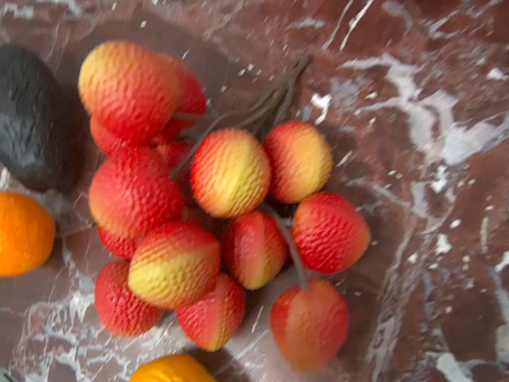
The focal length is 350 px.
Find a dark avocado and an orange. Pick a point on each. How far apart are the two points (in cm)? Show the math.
Dark avocado: at (20, 104), depth: about 20.7 cm
Orange: at (13, 223), depth: about 20.3 cm
Gap in the image plane: about 6.6 cm
Depth gap = 20.7 - 20.3 = 0.4 cm
Total distance = sqrt(gap in the image plane^2 + depth gap^2) = sqrt(6.6^2 + 0.4^2) = 6.6 cm
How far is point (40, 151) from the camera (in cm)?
21.2
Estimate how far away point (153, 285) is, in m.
0.139
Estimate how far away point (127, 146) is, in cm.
15.5
